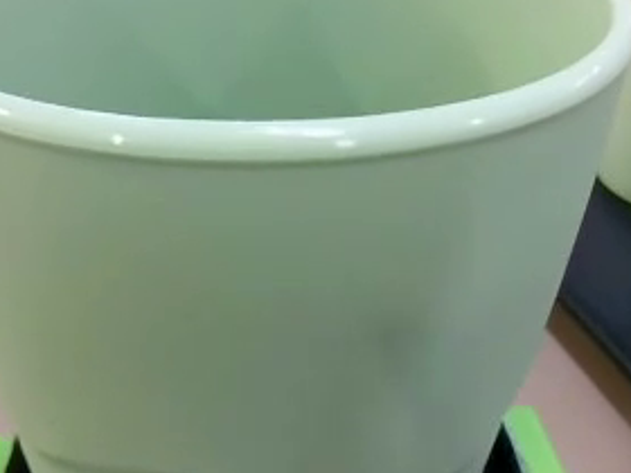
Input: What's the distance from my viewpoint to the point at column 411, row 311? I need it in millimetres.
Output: 71 millimetres
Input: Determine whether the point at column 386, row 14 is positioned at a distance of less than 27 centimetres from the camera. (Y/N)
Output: Y
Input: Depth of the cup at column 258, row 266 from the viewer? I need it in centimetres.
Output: 6.4 centimetres
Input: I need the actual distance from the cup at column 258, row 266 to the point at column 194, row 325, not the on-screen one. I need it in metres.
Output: 0.008 metres
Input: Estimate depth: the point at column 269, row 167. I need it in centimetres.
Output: 5.9 centimetres
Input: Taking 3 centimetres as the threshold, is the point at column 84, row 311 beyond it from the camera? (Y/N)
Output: Y
